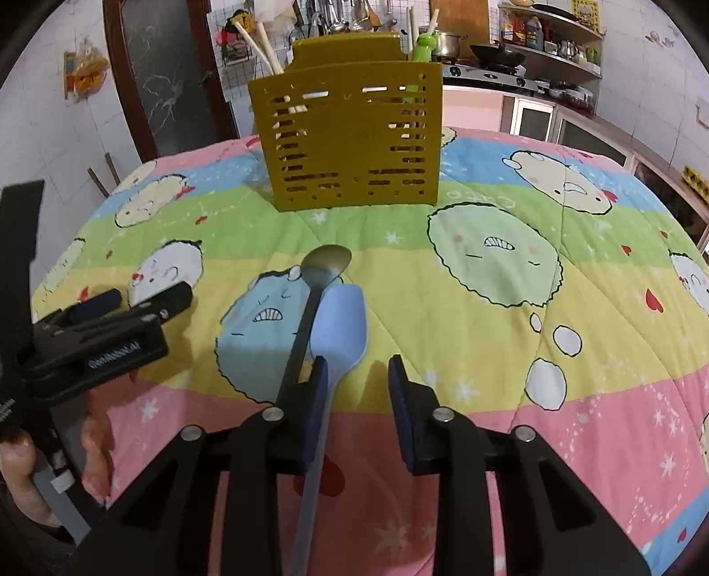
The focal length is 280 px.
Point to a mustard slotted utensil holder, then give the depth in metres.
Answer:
(350,145), 0.203 metres

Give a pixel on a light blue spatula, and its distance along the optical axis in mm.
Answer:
[339, 324], 144 mm

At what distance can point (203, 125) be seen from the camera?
1204 mm

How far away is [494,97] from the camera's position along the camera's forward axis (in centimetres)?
96.2

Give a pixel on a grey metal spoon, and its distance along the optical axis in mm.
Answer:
(326, 266), 191 mm

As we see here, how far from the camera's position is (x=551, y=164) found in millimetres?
281

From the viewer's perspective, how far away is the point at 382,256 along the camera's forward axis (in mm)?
193

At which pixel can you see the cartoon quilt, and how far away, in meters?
(489, 337), 0.144 meters

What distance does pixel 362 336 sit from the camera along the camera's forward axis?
14.6cm

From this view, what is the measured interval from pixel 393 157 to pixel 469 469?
219 mm

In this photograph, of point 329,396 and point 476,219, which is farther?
point 476,219

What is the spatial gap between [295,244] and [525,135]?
151.9cm

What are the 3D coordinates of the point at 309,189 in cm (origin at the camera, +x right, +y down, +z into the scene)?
(-4.1, -8.9, 23.5)

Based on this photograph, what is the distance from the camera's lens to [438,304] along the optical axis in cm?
16.3

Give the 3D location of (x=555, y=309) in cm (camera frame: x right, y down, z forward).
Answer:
(13.5, 1.4, 14.9)

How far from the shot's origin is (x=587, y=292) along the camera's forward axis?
153mm

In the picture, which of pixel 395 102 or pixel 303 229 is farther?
pixel 303 229

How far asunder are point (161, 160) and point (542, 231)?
0.69 m

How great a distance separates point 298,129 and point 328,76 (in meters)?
0.05

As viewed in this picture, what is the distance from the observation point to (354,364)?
0.14m

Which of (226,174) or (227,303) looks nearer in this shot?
(227,303)
